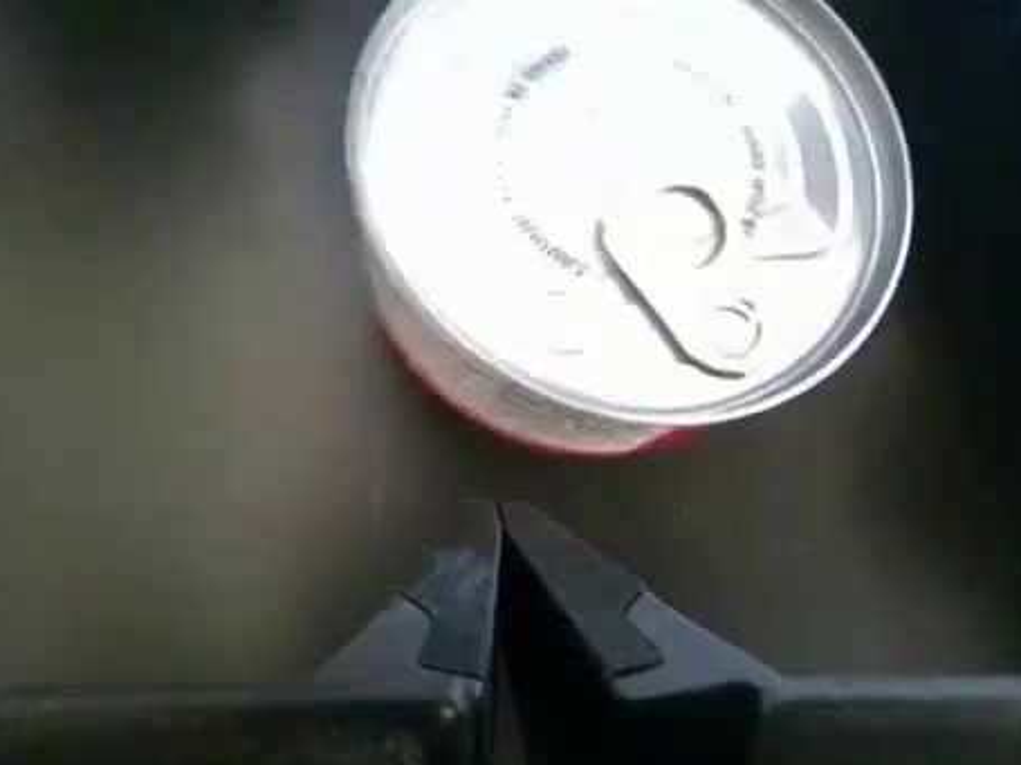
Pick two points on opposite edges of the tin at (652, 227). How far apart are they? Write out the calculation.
Physical span ~ 8.1 cm
Opposite edges: (362, 227), (909, 227)
Span in the image = 909 - 362 = 547 px
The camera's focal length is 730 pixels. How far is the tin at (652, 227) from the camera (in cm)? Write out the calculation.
Distance from the camera = focal length * physical span / span in the image = 730 * 8.1 / 547 = 10.8 cm
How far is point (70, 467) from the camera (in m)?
0.123
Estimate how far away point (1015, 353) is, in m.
0.144
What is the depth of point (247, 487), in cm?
12.5
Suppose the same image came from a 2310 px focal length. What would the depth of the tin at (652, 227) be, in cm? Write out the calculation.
Distance from the camera = focal length * physical span / span in the image = 2310 * 8.1 / 547 = 34.2 cm
